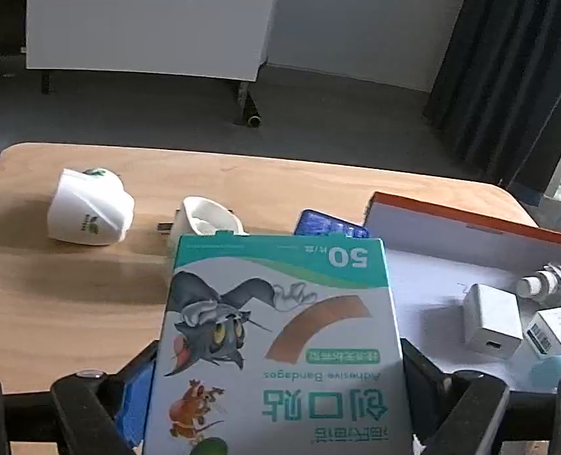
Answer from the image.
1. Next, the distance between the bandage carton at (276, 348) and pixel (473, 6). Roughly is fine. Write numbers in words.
One hundred sixty-one centimetres.
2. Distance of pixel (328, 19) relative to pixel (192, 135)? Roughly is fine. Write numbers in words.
Sixty-five centimetres.
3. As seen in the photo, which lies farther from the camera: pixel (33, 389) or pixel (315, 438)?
Pixel (33, 389).
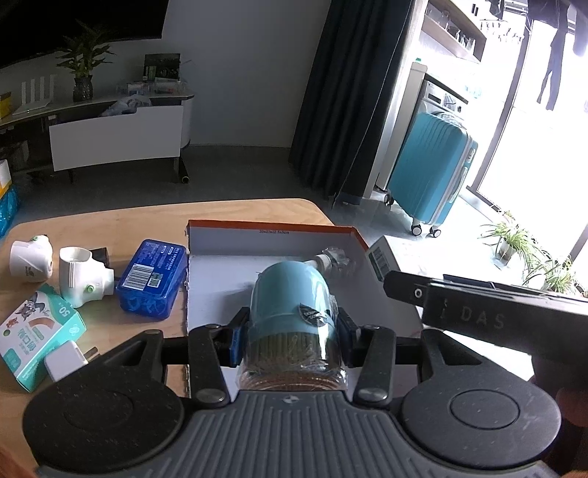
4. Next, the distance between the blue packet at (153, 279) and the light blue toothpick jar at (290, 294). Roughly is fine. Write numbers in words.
Nineteen centimetres.
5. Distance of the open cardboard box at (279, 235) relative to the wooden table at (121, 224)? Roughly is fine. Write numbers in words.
Twenty-four centimetres.
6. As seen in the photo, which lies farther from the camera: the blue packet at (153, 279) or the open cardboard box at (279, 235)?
The open cardboard box.
